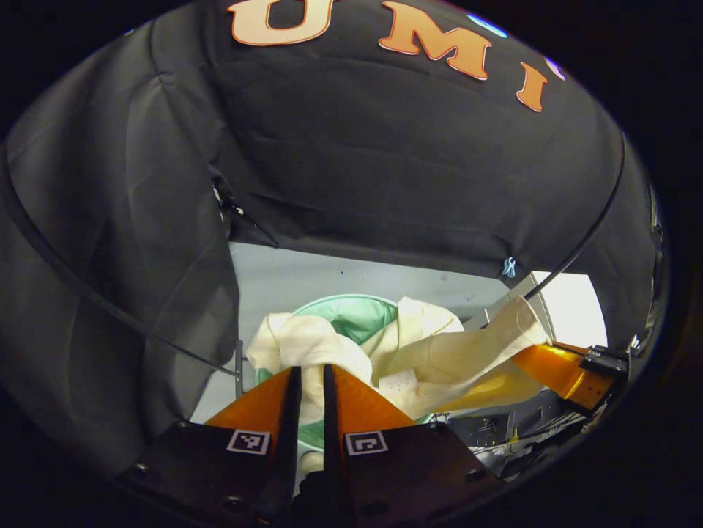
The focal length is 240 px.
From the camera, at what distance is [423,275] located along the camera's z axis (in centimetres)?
135.9

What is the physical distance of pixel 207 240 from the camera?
2.729 ft

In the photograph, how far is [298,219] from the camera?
110.3 cm

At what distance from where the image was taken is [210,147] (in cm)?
67.7

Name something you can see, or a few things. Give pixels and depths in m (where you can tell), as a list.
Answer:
- green hamper (351,317): 0.610 m
- cream garment (432,352)

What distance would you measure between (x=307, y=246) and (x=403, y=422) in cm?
123.1

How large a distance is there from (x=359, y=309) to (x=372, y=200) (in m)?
0.581

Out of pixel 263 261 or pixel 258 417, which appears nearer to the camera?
pixel 258 417

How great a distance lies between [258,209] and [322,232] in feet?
1.147

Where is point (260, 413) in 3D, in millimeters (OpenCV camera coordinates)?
(-37, 75, 77)

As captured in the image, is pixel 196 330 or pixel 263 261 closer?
pixel 196 330

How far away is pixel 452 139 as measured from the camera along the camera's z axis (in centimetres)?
67.1

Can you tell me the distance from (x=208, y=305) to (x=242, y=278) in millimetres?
299

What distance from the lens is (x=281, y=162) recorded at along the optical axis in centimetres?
80.4

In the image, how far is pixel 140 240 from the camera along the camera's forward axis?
1.663ft

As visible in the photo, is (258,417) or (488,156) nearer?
(258,417)

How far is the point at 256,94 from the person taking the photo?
52.7 centimetres

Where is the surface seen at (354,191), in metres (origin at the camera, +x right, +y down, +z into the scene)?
(0.018, -0.340, 0.933)
